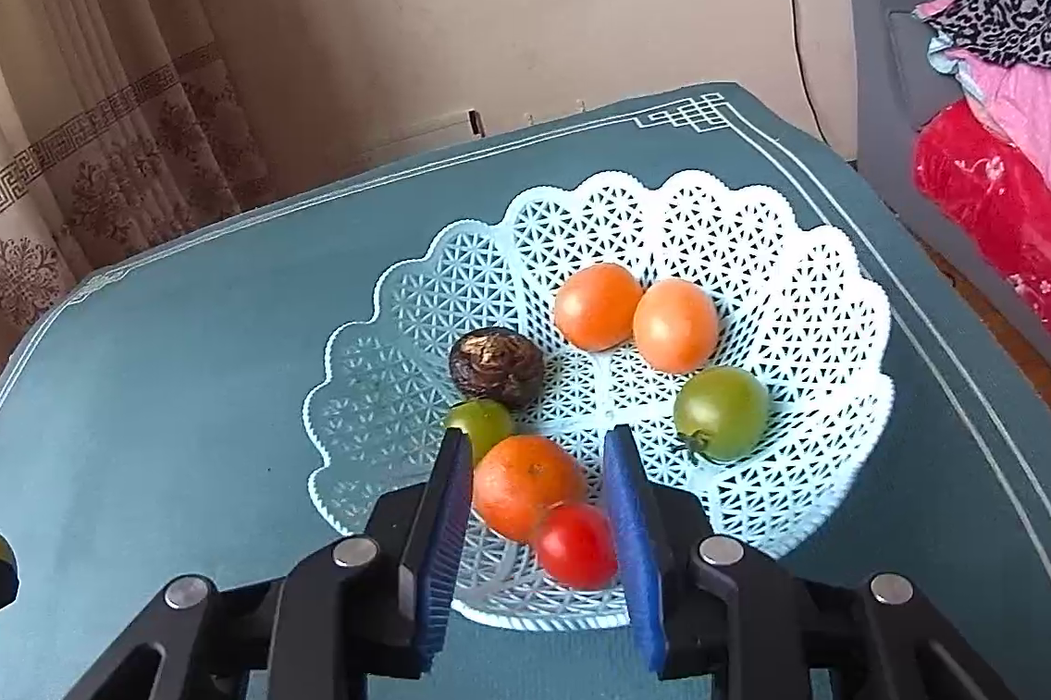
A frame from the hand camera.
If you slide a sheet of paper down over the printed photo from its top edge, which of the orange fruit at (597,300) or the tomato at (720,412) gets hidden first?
The orange fruit.
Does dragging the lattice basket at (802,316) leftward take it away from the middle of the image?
No.
